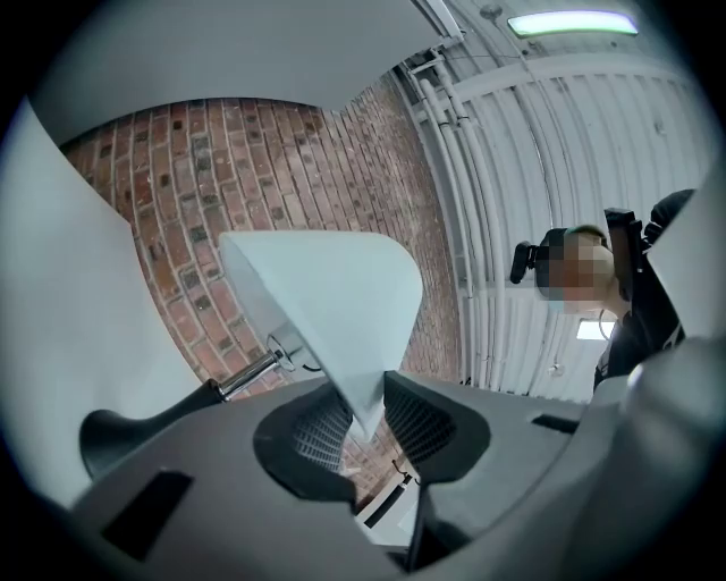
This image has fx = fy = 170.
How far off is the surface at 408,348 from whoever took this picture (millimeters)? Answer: 995mm
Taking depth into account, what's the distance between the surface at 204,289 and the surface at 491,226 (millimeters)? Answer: 1696mm
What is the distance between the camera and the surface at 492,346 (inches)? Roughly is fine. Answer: 63in
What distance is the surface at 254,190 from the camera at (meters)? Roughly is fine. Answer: 0.42m
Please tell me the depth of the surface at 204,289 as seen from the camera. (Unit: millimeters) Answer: 346mm
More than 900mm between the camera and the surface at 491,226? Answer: yes
